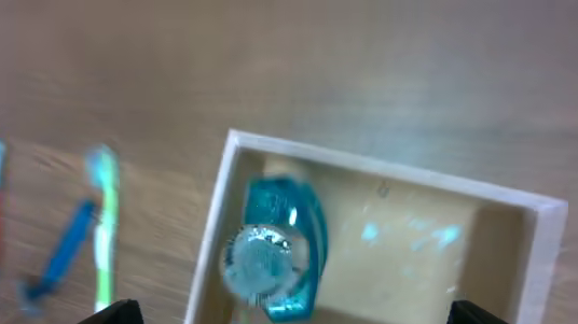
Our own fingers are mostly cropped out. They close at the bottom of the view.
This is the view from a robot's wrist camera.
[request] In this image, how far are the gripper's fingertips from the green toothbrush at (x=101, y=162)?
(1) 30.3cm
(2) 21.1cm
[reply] 1
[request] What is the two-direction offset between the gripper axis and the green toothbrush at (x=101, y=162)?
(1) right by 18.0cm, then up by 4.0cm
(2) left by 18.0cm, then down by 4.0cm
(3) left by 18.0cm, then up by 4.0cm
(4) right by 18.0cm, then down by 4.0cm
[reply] 2
